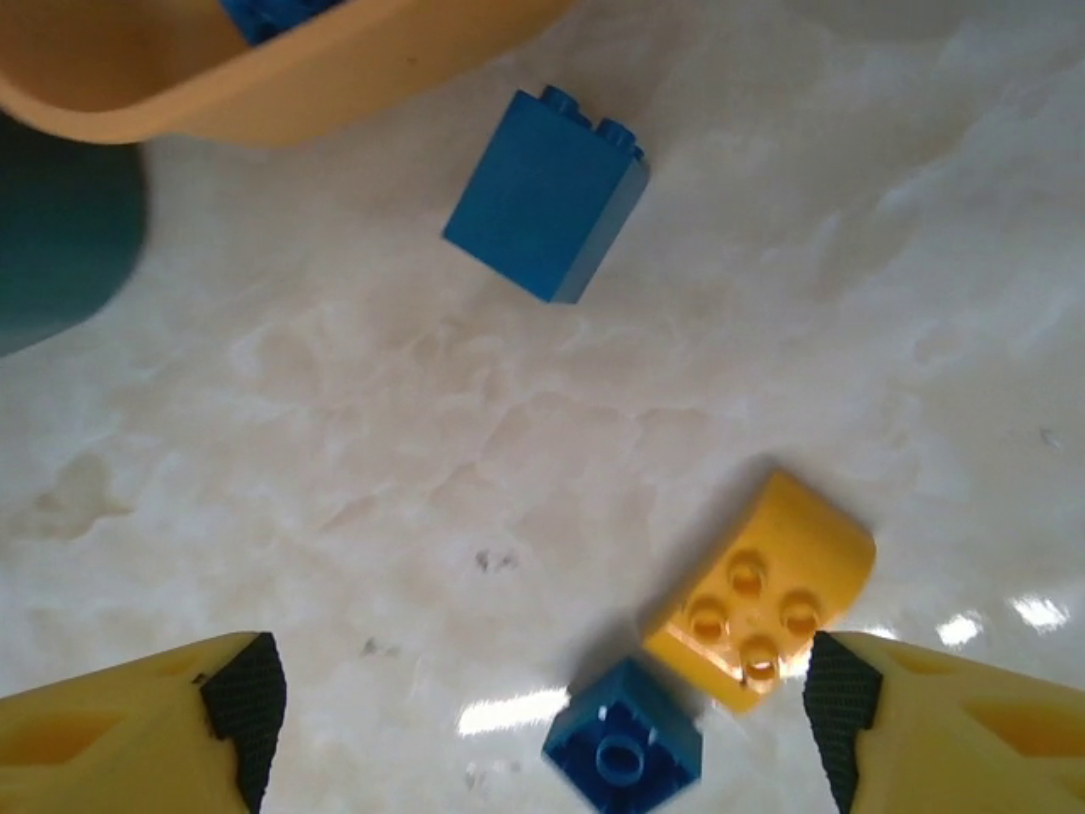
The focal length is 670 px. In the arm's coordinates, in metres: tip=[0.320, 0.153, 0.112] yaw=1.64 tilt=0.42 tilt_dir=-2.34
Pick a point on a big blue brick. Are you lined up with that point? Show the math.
Big blue brick: pixel (546, 190)
Going straight down, the gripper lands at: (647, 490)
Gap right in the image ≈ -0.021 m
Gap up in the image ≈ 0.078 m
Image right, in the arm's axes = (cos(yaw), sin(yaw)) = (cos(1.64), sin(1.64)) = (-0.069, 0.998)
Image up, in the arm's axes = (-sin(yaw), cos(yaw)) = (-0.998, -0.069)
Move = gap right × image right + gap up × image up = -0.021 × (-0.069, 0.998) + 0.078 × (-0.998, -0.069) = (-0.076, -0.026) m
Target = tip + move = (0.320, 0.153) + (-0.076, -0.026) = (0.244, 0.127) m
Distance to move = √((-0.076)² + (-0.026)²) = 0.080 m
Lined up (within 0.02 m)? 0.080 ≥ 0.02, so no
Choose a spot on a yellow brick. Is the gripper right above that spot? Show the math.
Yellow brick: pixel (760, 587)
Going straight down, the gripper lands at: (647, 490)
Gap right in the image ≈ 0.031 m
Gap up in the image ≈ -0.018 m
Image right, in the arm's axes = (cos(yaw), sin(yaw)) = (cos(1.64), sin(1.64)) = (-0.069, 0.998)
Image up, in the arm's axes = (-sin(yaw), cos(yaw)) = (-0.998, -0.069)
Move = gap right × image right + gap up × image up = 0.031 × (-0.069, 0.998) + (-0.018) × (-0.998, -0.069) = (0.016, 0.032) m
Target = tip + move = (0.320, 0.153) + (0.016, 0.032) = (0.336, 0.185) m
Distance to move = √(0.016² + 0.032²) = 0.036 m
Lined up (within 0.02 m)? 0.036 ≥ 0.02, so no
